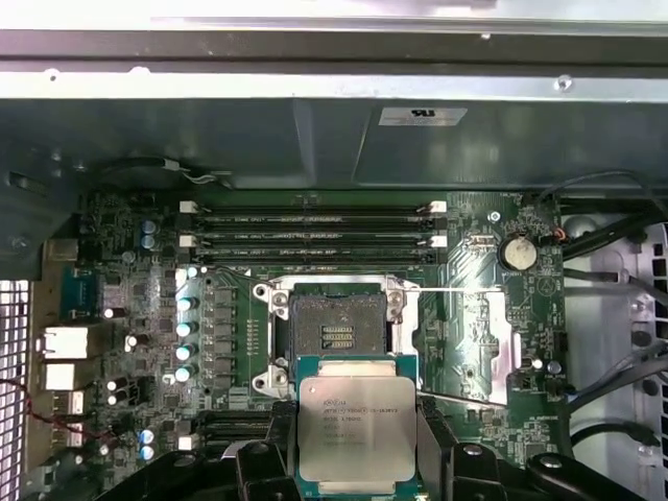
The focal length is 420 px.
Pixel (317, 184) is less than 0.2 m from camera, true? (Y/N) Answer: N.
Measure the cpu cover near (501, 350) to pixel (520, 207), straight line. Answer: 0.10 m.
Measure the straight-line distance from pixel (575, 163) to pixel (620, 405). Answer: 0.17 m.
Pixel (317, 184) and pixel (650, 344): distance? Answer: 0.24 m.
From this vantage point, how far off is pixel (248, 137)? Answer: 0.17 m.
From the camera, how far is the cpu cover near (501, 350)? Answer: 0.21 m.
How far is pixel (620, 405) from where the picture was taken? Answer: 0.27 m.
